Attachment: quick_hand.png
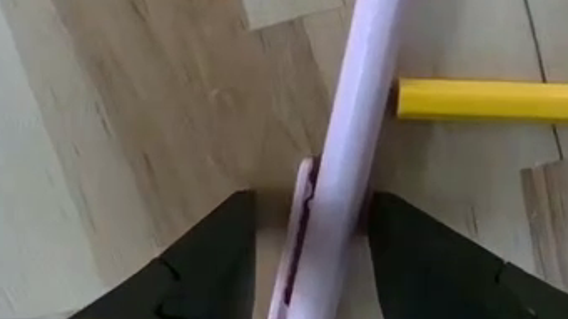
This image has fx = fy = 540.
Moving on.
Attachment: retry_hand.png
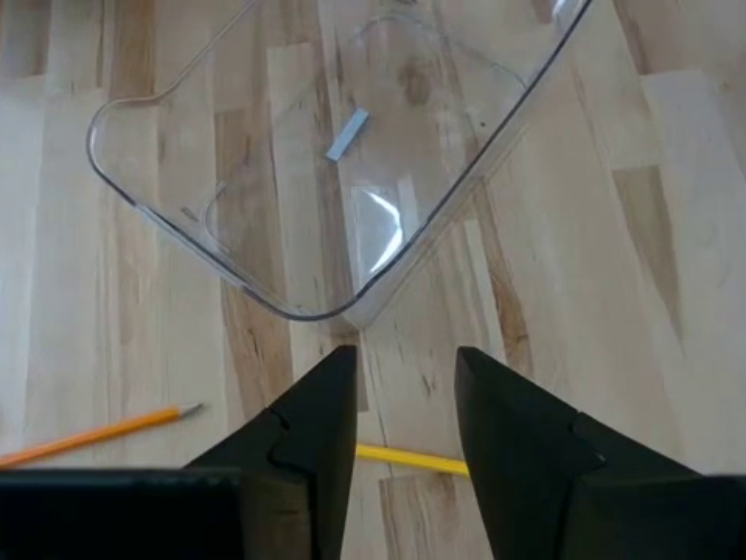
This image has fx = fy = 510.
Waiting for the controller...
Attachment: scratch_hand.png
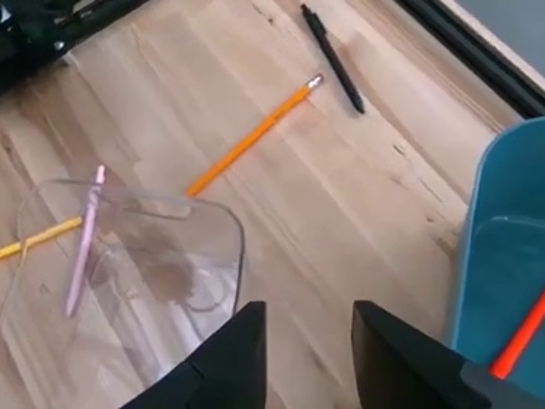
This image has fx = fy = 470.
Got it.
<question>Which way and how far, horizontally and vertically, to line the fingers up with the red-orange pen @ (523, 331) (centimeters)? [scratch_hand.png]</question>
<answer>right: 18.8 centimetres; down: 14.1 centimetres</answer>
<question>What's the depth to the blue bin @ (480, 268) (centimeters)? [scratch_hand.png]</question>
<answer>roughly 39.1 centimetres</answer>
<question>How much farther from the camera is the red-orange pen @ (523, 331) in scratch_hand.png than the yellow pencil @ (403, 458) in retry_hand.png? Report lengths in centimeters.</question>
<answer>7.1 centimetres</answer>
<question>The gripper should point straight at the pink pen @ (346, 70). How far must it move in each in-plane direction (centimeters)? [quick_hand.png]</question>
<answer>right: 0.3 centimetres; up: 3.1 centimetres</answer>
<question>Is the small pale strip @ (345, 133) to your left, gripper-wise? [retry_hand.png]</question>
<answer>yes</answer>
